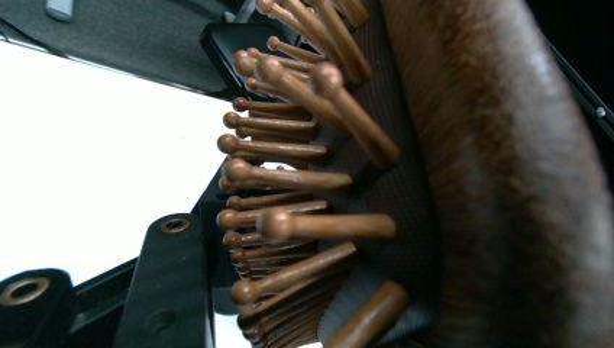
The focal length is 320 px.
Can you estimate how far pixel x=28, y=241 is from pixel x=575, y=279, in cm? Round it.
31 centimeters
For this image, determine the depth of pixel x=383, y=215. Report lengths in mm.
62 millimeters
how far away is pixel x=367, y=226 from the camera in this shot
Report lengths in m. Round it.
0.06 meters
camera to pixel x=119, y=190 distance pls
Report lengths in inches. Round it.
12 inches
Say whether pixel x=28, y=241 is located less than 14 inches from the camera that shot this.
Yes
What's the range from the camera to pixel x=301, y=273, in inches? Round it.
3 inches
